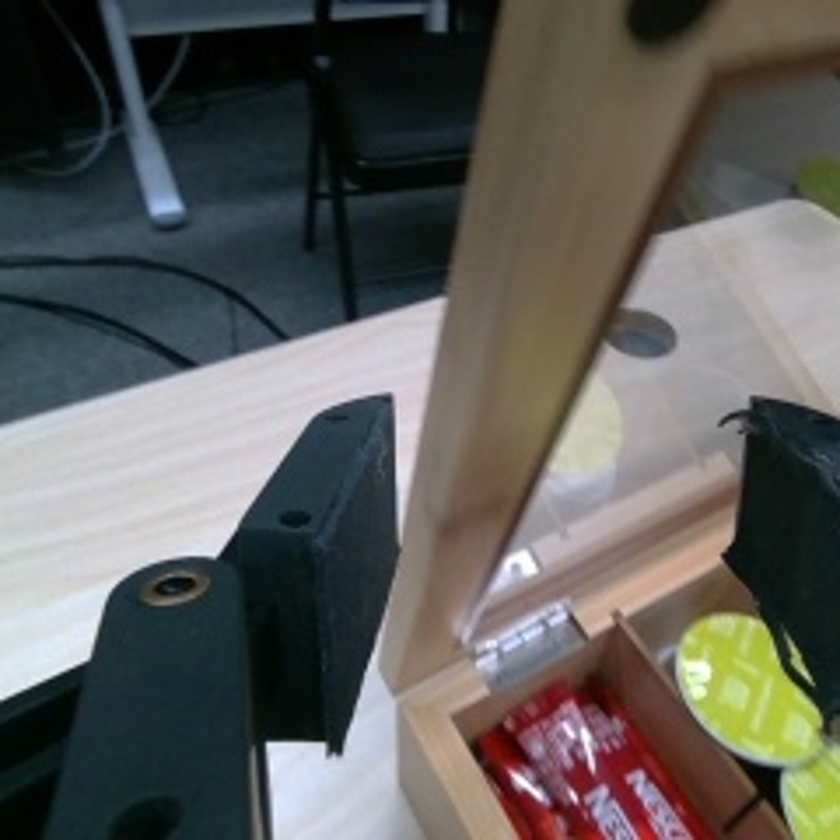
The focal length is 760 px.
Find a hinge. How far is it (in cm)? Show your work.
Location: (540, 638)
Endpoints: (480, 672), (573, 623)
Size in the image = √((573 − 480)² + (672 − 623)²) = 105 px
Actual size ≈ 3.6 cm
Depth = focal length × actual size ÷ size in the image = 760 × 3.6 ÷ 105 = 26.1 cm
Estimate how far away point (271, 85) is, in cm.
211.9
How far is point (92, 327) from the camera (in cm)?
135.4
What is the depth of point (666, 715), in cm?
25.4
